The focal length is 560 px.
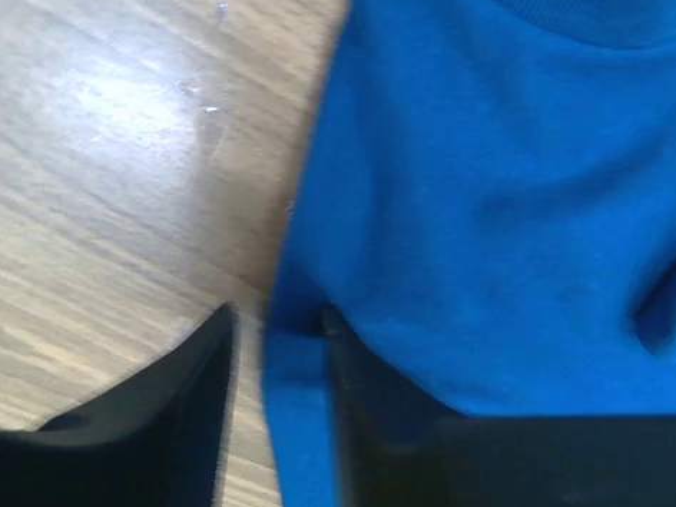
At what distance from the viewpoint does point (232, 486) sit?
7.14 inches

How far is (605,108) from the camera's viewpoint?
127 mm

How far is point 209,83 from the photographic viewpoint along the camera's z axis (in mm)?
123

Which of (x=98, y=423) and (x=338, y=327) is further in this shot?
(x=338, y=327)

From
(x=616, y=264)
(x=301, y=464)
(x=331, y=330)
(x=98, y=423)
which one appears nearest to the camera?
(x=98, y=423)

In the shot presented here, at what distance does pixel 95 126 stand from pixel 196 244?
3.7cm

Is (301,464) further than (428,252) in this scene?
Yes

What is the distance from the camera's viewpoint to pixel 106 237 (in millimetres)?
139

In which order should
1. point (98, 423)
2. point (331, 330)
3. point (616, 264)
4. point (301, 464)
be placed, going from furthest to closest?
1. point (301, 464)
2. point (616, 264)
3. point (331, 330)
4. point (98, 423)

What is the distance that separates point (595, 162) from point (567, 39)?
0.029 metres

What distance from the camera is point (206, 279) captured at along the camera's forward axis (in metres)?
0.146

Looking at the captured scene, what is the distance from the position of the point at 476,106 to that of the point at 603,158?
0.033 meters

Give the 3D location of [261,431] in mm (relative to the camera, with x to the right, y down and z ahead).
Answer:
(-24, 55, 171)

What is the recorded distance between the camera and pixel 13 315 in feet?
0.484

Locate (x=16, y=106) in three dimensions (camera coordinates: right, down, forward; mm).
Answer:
(-74, -34, 122)

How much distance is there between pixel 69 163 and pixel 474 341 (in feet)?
0.375

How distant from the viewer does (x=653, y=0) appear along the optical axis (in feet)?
0.378

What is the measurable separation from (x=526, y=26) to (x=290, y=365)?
4.05 inches

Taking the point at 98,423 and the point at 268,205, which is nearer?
the point at 98,423

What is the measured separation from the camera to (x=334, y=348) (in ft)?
0.364

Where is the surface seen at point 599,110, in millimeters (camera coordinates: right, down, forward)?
(58, -32, 128)

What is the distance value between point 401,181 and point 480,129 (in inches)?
0.83

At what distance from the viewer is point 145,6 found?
11.5cm
